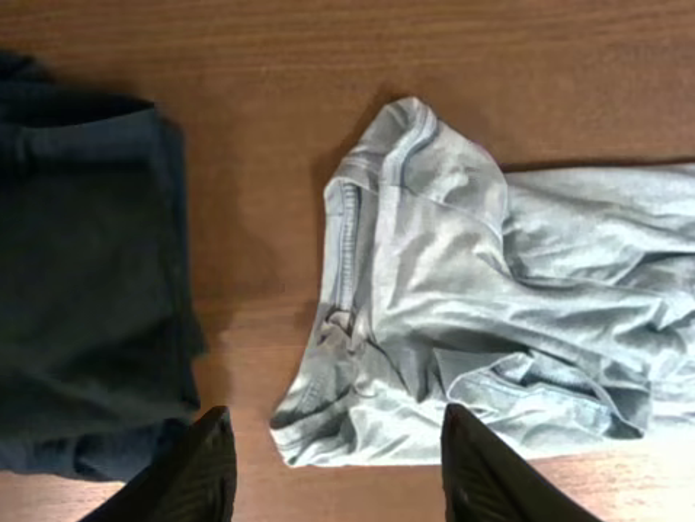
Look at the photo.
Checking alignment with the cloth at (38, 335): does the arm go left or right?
Looks like left.
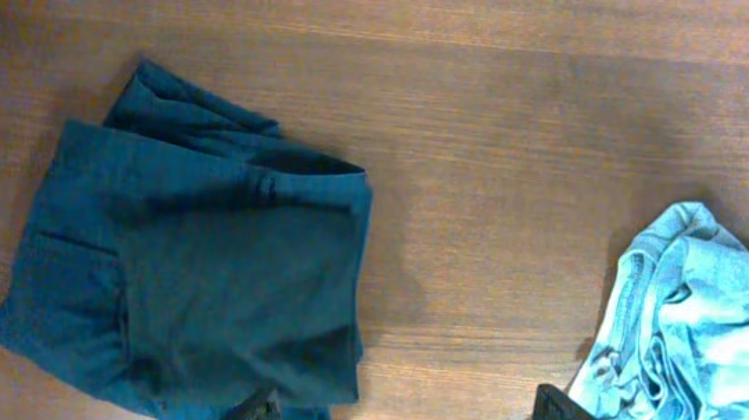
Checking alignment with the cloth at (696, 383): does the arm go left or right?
Looks like right.
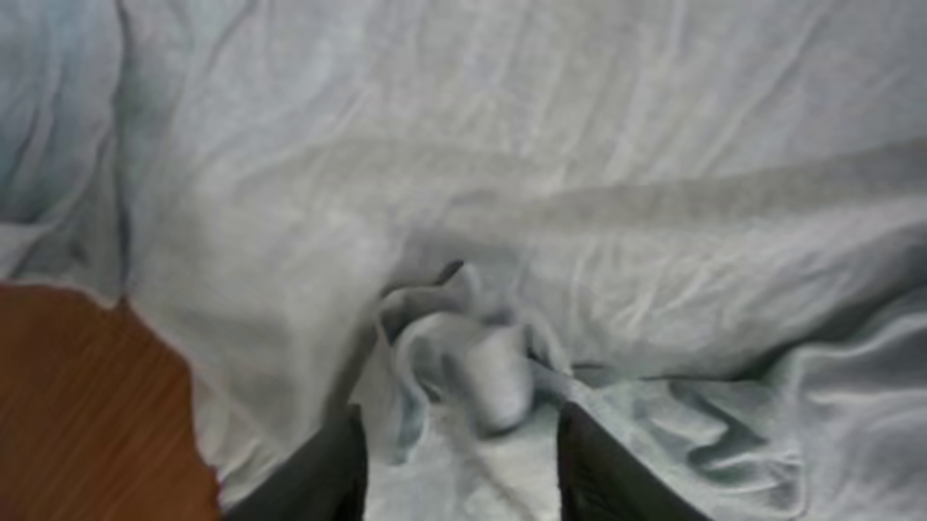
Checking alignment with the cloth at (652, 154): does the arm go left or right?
Looks like right.
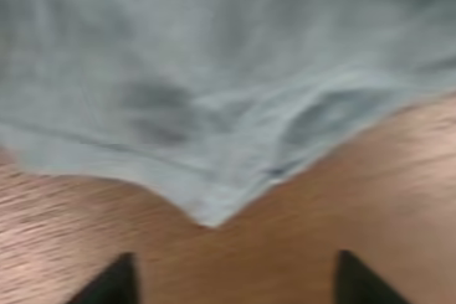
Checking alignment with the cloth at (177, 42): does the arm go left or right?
Looks like left.
